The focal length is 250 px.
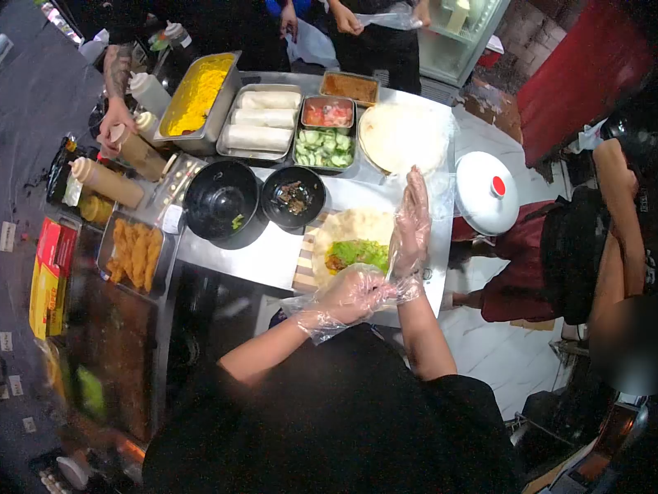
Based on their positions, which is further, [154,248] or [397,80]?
[397,80]

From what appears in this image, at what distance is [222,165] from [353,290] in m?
0.476

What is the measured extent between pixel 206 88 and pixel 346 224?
597 millimetres

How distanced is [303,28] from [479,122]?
159.1cm

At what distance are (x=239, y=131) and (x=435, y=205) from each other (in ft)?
1.772

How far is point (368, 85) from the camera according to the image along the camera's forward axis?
62.8cm

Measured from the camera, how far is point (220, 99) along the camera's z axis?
1.670 feet

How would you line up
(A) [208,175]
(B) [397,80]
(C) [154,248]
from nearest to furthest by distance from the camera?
(C) [154,248] < (A) [208,175] < (B) [397,80]

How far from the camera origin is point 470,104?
1.573m

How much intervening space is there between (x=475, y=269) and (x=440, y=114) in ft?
3.408

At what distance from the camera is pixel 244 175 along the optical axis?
0.585 m

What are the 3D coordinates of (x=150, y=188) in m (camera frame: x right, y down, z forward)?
(-0.557, -0.179, 0.631)

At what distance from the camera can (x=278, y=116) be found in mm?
585

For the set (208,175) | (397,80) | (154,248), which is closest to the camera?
(154,248)

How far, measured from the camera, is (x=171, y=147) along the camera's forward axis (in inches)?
21.57

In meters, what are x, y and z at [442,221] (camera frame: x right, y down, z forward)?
(0.296, -0.063, 0.604)

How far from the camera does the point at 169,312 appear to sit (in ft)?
1.887

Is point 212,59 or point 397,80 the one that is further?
point 397,80

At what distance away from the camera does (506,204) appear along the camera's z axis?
0.633m

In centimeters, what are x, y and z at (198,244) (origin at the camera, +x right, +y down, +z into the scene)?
(-33.7, -0.5, 59.4)

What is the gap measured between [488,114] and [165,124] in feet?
7.148

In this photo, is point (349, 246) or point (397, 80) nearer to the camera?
point (349, 246)

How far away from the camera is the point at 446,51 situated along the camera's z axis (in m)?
1.093
